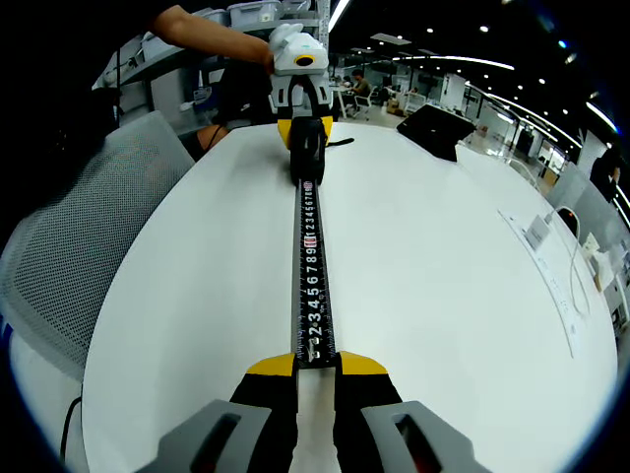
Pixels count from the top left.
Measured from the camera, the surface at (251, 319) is 14.4 centimetres away.
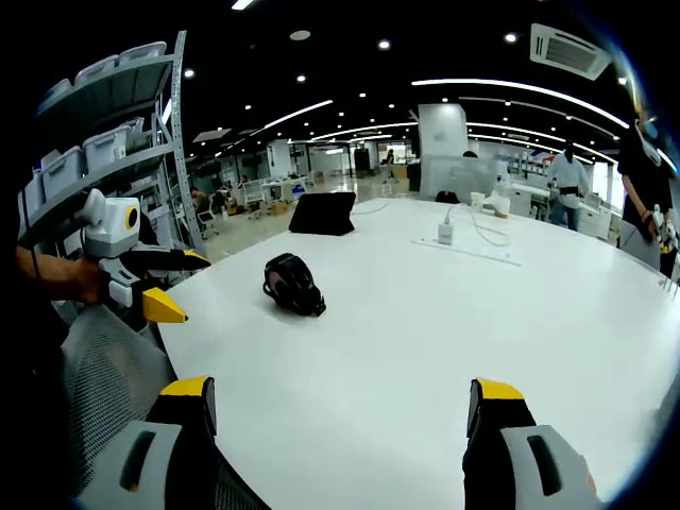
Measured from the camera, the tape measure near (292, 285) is 32.1 centimetres away.
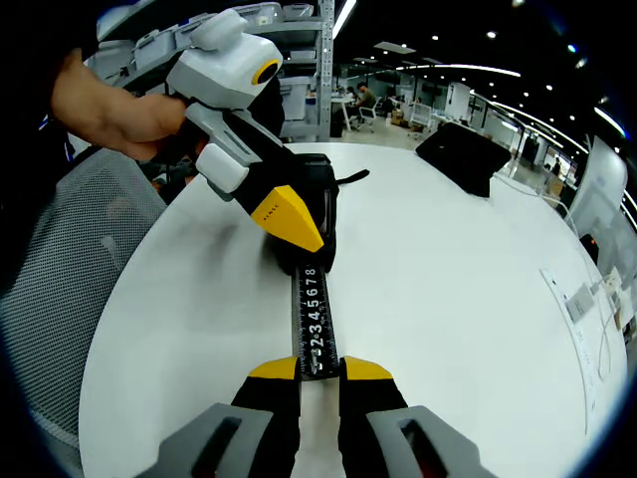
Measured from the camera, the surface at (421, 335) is 14.2 centimetres away.
